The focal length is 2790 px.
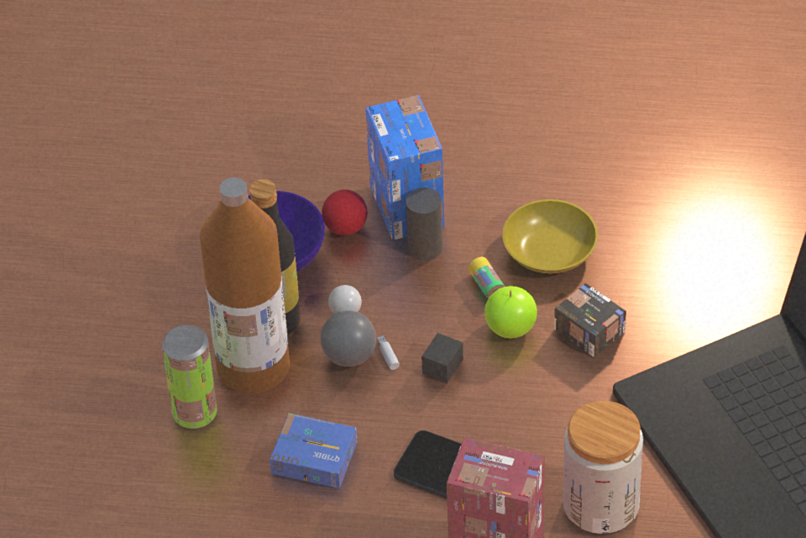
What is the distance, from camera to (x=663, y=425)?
3242 mm

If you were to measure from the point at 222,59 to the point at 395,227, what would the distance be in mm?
399

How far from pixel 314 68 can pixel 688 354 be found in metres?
0.682

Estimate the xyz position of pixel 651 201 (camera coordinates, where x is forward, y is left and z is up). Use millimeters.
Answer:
(3492, -312, 85)

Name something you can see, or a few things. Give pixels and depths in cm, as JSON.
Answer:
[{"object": "cylinder", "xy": [424, 224], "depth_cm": 338.8}, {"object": "bottle", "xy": [244, 292], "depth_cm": 317.2}]

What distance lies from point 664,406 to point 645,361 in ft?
0.264

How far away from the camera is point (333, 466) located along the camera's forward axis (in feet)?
10.490

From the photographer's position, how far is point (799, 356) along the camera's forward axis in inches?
130.12

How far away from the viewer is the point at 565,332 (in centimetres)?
334.4

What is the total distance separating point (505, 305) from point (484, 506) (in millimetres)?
362

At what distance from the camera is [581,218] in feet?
11.312

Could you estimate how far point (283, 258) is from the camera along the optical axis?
10.714 feet

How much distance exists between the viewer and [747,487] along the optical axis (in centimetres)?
318.0

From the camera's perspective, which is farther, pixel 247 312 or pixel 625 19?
pixel 625 19

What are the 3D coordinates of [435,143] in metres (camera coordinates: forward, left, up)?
(3.373, -0.039, 0.152)

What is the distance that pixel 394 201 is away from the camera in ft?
11.188

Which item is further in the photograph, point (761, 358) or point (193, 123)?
point (193, 123)

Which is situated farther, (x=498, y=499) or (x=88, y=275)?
(x=88, y=275)
